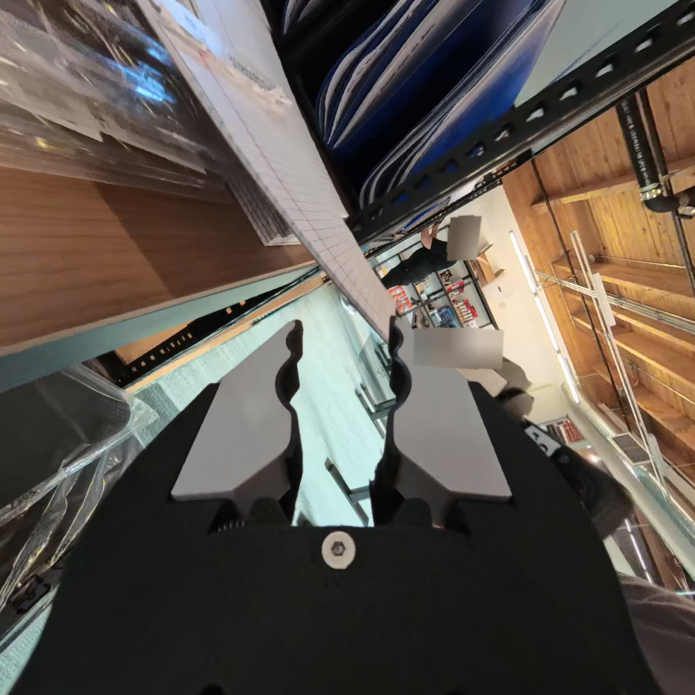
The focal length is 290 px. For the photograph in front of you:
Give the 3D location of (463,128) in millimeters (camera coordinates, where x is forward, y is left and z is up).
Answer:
(385, -154, 289)

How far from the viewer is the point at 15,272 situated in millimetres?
89

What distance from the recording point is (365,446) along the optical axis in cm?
274.0

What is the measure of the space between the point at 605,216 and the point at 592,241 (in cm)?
67.3

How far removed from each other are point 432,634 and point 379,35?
483mm

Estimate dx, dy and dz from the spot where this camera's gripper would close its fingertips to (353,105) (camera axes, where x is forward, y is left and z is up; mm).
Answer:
(207, -8, 285)

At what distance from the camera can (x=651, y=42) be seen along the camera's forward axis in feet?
0.85

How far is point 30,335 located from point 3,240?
3.0cm

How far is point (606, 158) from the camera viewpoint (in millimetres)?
3498

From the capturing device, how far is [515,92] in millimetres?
431

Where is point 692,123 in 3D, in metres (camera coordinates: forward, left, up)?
(2.397, -2.834, 1.840)

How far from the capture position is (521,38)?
0.28m

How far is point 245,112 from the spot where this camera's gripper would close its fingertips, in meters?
0.12

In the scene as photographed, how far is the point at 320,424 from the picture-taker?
225.0cm

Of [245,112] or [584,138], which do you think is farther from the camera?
[584,138]

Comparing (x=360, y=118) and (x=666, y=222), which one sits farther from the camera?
(x=666, y=222)

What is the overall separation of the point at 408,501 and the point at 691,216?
3.53 m

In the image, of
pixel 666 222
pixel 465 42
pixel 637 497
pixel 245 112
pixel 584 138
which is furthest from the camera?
pixel 637 497

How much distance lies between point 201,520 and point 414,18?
0.48 m

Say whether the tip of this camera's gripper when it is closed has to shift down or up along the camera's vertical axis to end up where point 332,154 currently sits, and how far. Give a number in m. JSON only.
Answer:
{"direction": "up", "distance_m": 0.254}

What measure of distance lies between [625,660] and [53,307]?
0.16 m

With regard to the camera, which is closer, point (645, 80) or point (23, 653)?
point (645, 80)

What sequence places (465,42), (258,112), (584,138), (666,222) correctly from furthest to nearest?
1. (584,138)
2. (666,222)
3. (465,42)
4. (258,112)

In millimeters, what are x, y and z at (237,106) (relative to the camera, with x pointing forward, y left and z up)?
(148, 56, 123)

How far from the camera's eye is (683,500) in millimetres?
3819

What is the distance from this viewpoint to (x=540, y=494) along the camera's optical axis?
62 mm

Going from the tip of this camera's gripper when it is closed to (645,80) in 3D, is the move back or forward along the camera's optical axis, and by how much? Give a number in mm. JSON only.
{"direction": "forward", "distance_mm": 140}
